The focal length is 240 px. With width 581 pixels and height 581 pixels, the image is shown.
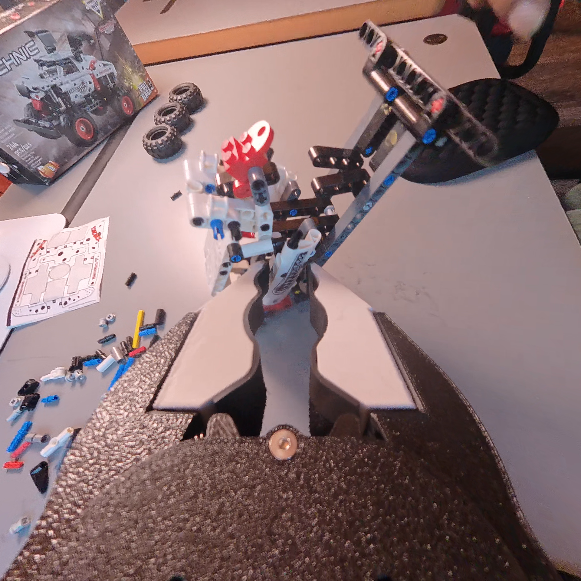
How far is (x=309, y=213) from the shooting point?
0.431 feet

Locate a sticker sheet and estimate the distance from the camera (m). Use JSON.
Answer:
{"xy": [59, 270], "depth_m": 0.298}

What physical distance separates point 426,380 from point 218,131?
446 millimetres

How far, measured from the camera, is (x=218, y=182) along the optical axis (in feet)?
0.369

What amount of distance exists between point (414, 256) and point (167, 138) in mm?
373

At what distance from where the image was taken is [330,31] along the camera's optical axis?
0.460 metres

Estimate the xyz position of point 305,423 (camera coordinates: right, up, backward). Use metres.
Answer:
(0.012, -0.103, -0.190)

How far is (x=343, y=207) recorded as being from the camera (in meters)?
0.274

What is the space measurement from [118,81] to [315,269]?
53.2 centimetres

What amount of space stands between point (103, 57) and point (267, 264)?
0.514 meters

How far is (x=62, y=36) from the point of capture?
1.115ft

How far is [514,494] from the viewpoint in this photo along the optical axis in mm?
151

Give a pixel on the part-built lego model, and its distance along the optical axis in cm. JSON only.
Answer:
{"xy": [239, 214], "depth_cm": 10.8}

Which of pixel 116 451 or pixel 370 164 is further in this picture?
pixel 370 164

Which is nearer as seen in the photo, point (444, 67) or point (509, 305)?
point (509, 305)

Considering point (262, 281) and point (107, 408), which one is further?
point (262, 281)

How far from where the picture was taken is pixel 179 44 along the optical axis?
1.643 ft

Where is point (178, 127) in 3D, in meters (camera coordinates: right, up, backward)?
(-0.178, 0.261, -0.389)

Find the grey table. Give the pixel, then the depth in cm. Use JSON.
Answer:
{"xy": [440, 314], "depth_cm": 20.9}

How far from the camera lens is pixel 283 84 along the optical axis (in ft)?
1.357
